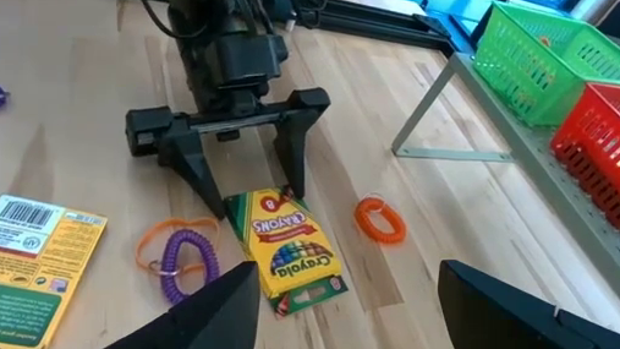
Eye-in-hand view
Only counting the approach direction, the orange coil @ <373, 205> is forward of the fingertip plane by 0.282 metres.
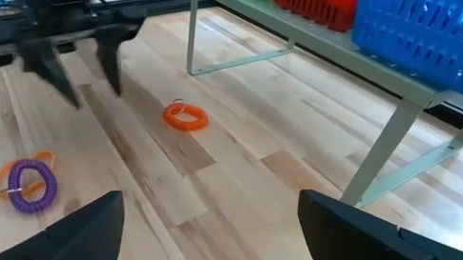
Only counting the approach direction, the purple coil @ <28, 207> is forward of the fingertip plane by 0.139 metres.
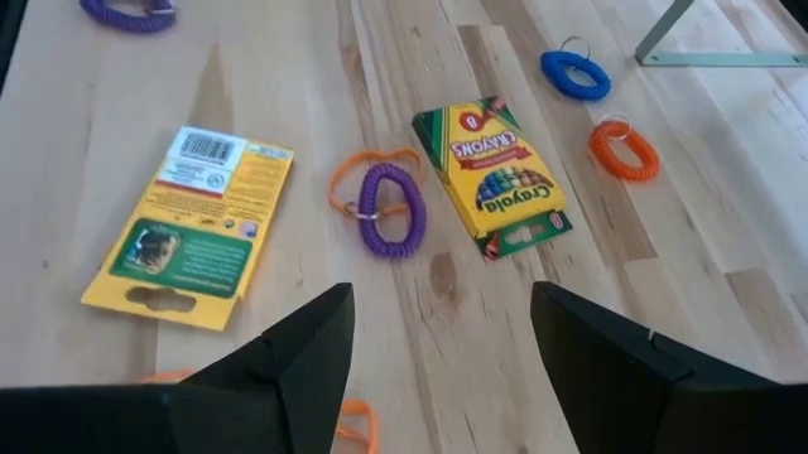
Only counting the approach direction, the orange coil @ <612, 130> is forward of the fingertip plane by 0.226 metres.
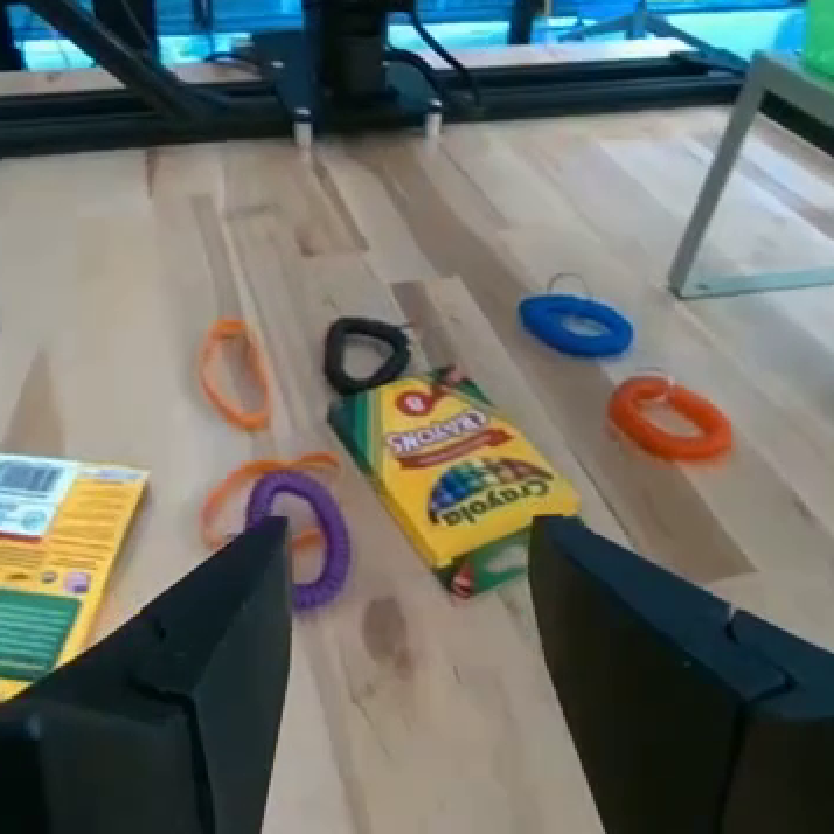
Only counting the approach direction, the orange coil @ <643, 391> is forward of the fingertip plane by 0.255 metres.
